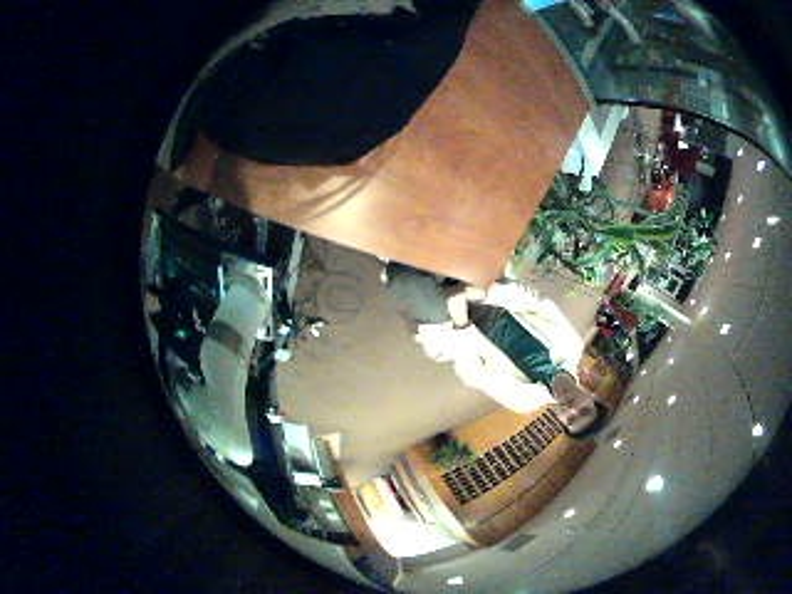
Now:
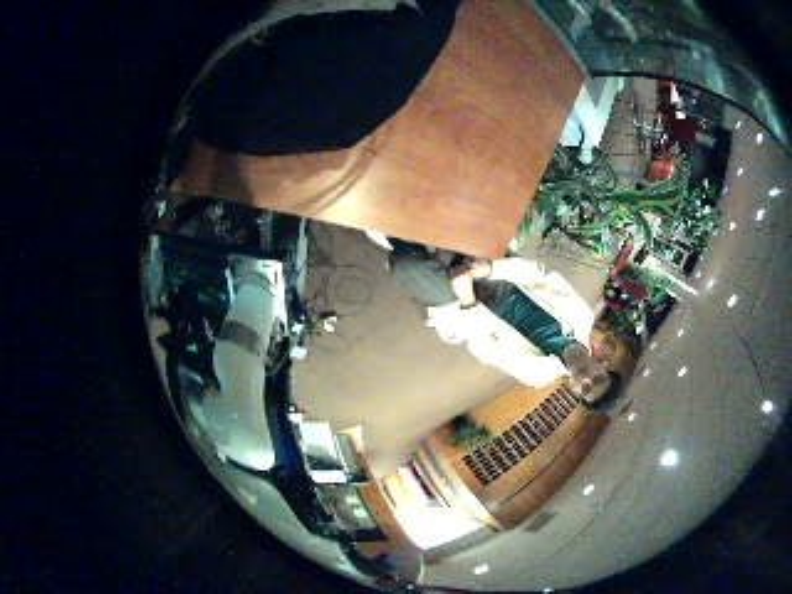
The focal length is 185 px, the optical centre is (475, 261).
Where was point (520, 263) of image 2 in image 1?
[514, 289]
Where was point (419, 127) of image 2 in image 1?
[419, 150]
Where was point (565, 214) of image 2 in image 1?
[560, 240]
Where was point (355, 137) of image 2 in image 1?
[354, 155]
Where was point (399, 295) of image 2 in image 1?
[390, 308]
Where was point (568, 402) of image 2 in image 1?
[553, 426]
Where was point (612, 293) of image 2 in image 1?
[604, 319]
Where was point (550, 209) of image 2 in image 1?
[546, 235]
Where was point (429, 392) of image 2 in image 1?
[412, 407]
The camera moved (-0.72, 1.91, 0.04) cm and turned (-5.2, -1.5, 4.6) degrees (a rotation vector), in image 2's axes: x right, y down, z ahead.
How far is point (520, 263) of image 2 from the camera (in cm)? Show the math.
Match in image 1: (514, 289)
Lens distortion: small
Corrected for the turn = (514, 289) rotated by (5.2, 1.5, -4.6) degrees = (520, 269)
Parallax in y = 269 - 263 = 6 px, too small to triangulate
Depth by eye ≈ 78.1 cm
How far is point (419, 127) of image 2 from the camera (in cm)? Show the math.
Match in image 1: (419, 150)
Lens distortion: too large to triangulate
Depth by eye ≈ 24.0 cm
